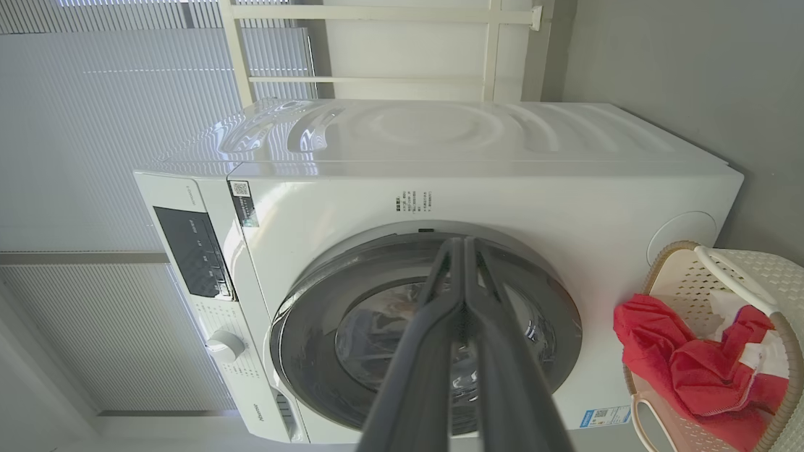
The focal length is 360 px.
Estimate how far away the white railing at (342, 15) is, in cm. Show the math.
Real span ~ 83.5 cm
Edge pixels: (221, 19), (541, 11)
Apparent span = sqrt((541 - 221)**2 + (19 - 11)**2) = 320 px
Depth = focal length * real span / apparent span = 360 * 83.5 / 320 = 93.9 cm
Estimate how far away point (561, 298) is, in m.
0.45
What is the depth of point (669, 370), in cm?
39.9
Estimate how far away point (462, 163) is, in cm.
43.9
